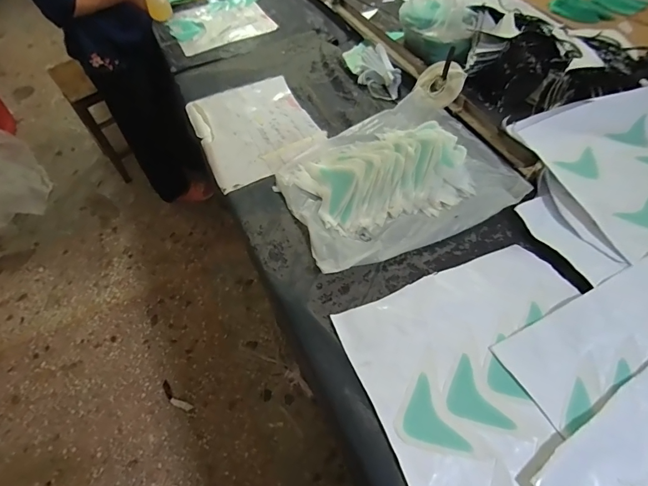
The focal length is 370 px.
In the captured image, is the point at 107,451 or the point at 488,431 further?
the point at 107,451

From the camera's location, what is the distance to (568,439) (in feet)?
1.821

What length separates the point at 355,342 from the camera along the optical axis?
2.096 ft

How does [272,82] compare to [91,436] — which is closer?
[272,82]

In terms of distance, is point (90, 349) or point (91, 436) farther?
point (90, 349)

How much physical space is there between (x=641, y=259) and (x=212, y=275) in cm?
143.3

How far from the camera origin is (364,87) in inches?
41.18

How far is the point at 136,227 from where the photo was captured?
179.2 cm

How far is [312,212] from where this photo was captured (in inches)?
31.54

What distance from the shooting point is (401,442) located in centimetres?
55.0

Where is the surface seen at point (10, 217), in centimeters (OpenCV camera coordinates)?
(-156.5, -12.6, 178.3)

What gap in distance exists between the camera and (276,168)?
0.887 m

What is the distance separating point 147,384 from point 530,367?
1.285 m

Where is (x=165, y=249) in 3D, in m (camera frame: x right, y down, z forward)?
(-0.748, 0.032, 1.707)

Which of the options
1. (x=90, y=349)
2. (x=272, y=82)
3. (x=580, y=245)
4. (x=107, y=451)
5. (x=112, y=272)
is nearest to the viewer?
(x=580, y=245)

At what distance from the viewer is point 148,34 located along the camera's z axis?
127.9 centimetres

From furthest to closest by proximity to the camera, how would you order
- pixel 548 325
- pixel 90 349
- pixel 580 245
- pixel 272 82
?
1. pixel 90 349
2. pixel 272 82
3. pixel 580 245
4. pixel 548 325

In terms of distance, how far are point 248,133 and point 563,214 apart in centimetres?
75.1

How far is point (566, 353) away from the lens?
2.106ft

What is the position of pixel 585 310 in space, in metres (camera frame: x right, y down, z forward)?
(0.455, 0.118, 0.668)

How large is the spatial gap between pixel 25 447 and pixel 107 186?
1.230 metres

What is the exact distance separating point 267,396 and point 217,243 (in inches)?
29.34

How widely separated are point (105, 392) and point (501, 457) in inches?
54.02
